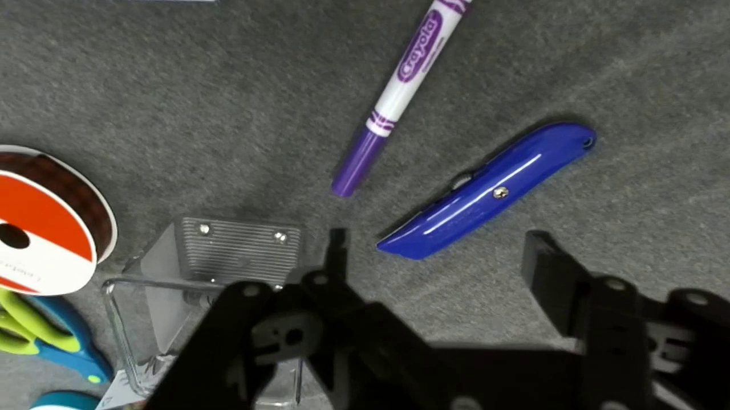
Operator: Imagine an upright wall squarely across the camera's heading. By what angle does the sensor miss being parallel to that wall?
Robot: 56 deg
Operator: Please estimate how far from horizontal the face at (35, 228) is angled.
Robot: 2 deg
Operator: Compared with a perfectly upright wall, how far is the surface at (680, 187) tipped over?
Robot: 90 deg
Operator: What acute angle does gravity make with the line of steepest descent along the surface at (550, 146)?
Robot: 75 deg
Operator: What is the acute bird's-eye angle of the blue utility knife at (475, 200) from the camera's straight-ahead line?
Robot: 46 deg
